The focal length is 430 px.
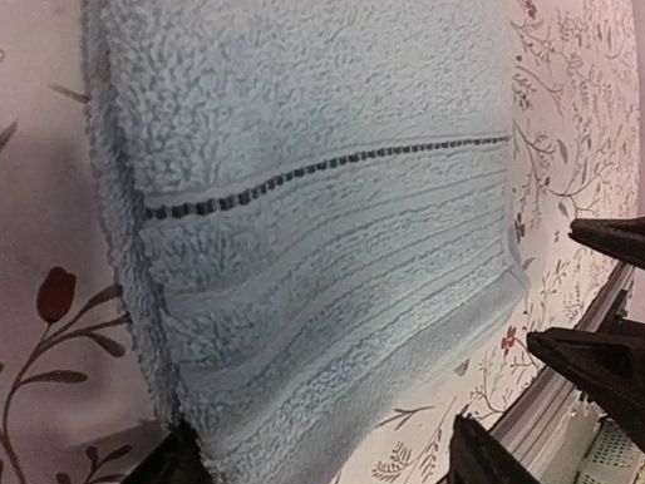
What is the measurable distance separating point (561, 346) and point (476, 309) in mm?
42

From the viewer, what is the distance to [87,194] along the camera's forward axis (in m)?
0.075

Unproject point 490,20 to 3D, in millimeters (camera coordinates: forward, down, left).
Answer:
(155, -94, -71)

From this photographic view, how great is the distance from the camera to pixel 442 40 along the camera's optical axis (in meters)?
0.133

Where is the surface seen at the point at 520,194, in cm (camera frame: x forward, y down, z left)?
(19.9, -2.3, -10.0)

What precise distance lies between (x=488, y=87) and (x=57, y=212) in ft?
0.519

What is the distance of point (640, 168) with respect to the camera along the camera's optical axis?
1.695 feet

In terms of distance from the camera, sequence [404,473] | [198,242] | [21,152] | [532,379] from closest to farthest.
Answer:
[21,152]
[198,242]
[404,473]
[532,379]

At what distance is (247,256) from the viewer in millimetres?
94

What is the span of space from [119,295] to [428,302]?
0.337 ft

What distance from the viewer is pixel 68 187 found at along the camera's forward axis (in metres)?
0.072

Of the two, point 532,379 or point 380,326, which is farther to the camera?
point 532,379

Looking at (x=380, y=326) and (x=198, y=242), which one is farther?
(x=380, y=326)

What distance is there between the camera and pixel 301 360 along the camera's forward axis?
4.34 inches

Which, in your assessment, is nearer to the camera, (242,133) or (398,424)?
(242,133)

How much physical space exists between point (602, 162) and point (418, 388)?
29.6cm

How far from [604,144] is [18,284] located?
0.414 metres

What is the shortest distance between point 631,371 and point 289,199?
170 millimetres

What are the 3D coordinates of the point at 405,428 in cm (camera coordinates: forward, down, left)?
(16.4, 7.7, -3.4)

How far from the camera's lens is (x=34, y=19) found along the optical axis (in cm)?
6.0

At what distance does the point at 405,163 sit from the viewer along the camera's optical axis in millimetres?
128

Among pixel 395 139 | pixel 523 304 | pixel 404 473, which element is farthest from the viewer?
pixel 523 304

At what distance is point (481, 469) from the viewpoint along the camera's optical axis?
7.5cm
